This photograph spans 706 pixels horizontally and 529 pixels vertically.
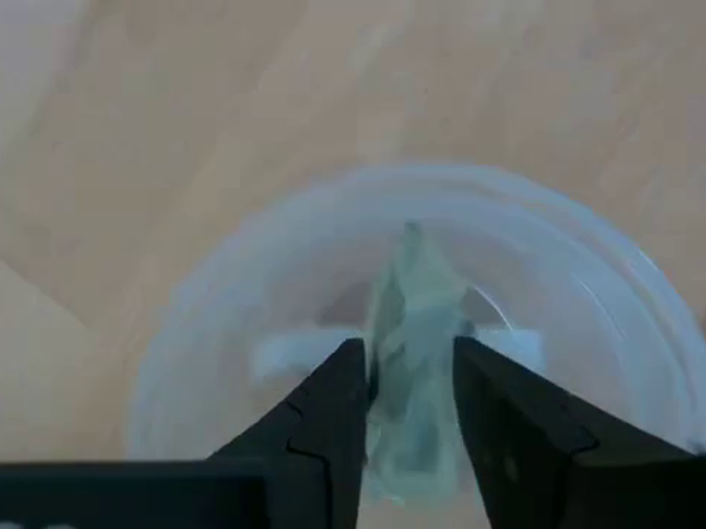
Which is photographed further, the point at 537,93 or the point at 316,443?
the point at 537,93

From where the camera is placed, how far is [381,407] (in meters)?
0.106

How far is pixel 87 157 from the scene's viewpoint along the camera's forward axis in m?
0.141

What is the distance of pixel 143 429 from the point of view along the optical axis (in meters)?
0.145

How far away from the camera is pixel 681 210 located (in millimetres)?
128

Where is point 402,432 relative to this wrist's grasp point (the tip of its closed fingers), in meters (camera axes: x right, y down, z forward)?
(-0.001, 0.017, -0.004)

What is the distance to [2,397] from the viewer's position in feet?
0.487

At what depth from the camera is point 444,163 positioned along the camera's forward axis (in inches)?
5.21

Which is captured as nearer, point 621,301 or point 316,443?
point 316,443

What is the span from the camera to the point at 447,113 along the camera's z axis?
0.432ft

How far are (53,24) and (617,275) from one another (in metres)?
0.177

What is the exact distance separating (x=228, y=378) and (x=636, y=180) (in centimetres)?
12.8

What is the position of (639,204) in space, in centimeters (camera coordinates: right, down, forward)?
(7.8, -1.6, 12.9)

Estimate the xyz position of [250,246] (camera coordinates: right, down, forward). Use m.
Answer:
(-0.029, -0.005, 0.138)

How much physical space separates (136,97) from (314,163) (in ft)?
0.183

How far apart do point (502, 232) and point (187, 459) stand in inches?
4.52

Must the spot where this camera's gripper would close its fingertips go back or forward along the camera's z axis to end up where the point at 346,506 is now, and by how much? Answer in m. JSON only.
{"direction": "back", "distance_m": 0.037}

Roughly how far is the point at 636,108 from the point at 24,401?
0.654ft

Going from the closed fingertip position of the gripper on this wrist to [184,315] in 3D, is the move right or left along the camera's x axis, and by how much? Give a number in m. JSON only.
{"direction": "left", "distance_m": 0.062}

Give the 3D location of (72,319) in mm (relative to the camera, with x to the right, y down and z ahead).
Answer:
(-85, 17, 145)

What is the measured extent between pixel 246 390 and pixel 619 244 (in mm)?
114

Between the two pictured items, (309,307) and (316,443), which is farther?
(309,307)

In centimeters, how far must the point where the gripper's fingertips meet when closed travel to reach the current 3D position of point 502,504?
3.9

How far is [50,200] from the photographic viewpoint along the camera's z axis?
0.143 metres

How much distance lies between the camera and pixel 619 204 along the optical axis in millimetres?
129
